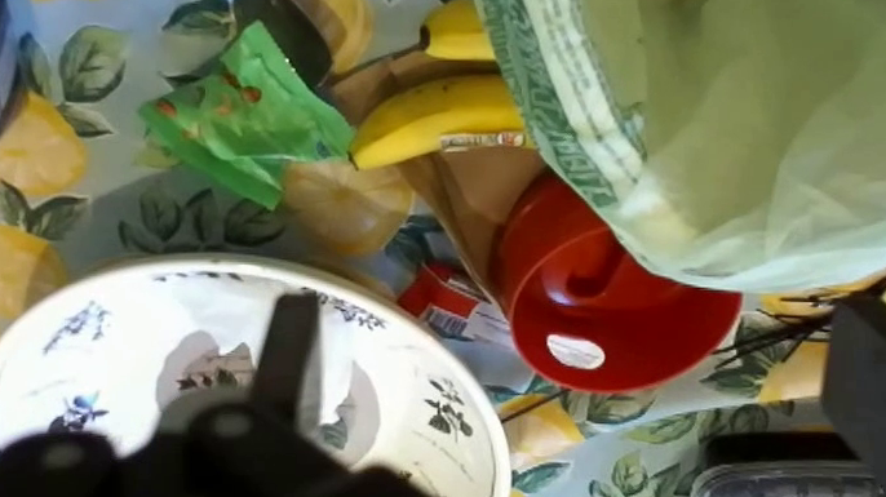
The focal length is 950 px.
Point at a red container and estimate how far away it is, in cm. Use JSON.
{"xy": [614, 327], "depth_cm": 56.0}
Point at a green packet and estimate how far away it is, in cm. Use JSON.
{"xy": [240, 123], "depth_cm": 49.1}
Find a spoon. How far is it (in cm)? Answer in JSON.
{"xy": [258, 0], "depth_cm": 47.4}
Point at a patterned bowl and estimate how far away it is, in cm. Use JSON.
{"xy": [144, 333], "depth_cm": 60.8}
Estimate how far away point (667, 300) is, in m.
0.56
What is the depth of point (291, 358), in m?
0.13
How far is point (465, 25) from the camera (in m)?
0.44
